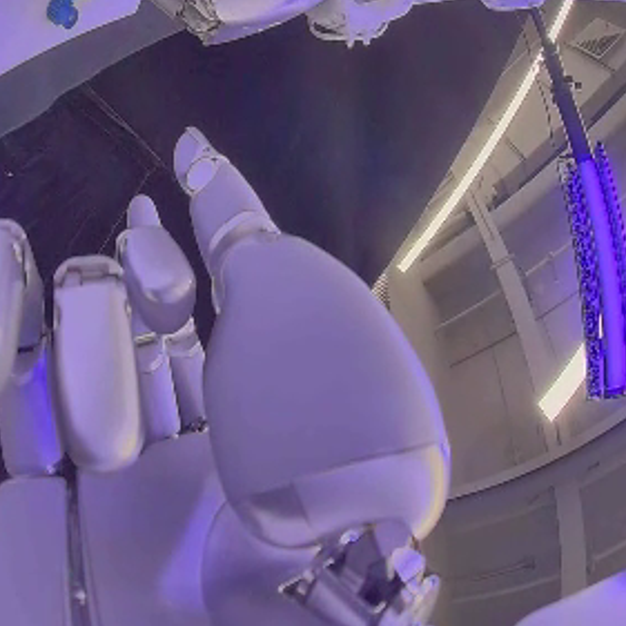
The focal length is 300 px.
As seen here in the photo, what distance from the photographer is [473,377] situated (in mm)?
2562

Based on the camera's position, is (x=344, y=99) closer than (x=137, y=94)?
No

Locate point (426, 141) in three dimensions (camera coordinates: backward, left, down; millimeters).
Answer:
(-990, -431, -467)

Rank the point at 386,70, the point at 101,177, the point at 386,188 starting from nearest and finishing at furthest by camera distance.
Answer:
the point at 101,177 → the point at 386,70 → the point at 386,188

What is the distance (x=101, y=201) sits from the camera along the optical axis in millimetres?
583

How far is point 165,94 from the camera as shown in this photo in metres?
0.657

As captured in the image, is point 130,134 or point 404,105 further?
point 404,105

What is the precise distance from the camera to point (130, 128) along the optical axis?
65.2 cm

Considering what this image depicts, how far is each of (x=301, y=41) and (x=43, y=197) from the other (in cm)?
74.4

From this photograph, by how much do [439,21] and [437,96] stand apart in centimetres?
20.6

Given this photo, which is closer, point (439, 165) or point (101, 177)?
point (101, 177)

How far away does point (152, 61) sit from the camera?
1.937 feet

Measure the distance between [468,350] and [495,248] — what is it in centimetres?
83.0

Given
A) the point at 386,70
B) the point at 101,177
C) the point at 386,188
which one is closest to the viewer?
the point at 101,177

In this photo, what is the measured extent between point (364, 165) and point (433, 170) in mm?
306

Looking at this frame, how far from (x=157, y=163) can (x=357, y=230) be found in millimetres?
756

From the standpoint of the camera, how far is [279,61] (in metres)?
0.703

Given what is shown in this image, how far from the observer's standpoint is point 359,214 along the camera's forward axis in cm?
110.9

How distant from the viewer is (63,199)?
19.50 inches

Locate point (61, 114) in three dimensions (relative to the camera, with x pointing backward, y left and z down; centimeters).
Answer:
(-46.4, 58.0, -36.7)

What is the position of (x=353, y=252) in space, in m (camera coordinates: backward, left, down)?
(-1.220, -0.165, -0.190)

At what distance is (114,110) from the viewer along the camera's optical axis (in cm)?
61.1

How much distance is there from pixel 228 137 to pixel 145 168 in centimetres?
25.9
